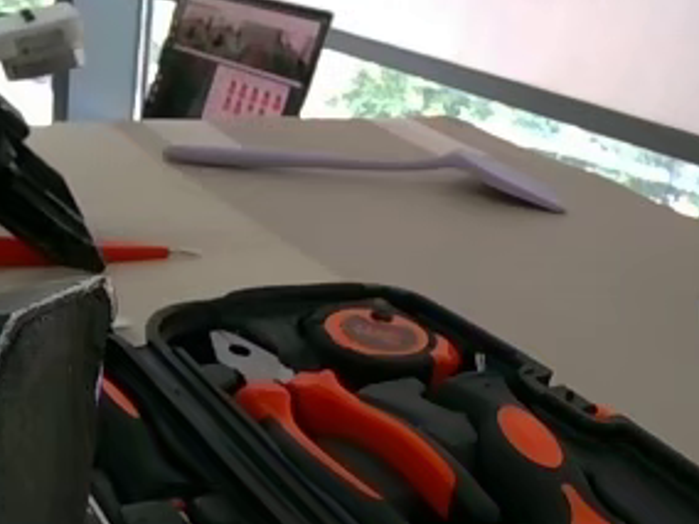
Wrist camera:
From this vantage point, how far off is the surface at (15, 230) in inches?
19.3
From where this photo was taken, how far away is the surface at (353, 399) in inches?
14.1
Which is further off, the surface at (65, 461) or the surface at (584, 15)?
surface at (584, 15)
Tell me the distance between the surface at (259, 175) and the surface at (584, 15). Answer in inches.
20.7
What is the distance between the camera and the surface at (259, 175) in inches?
28.9
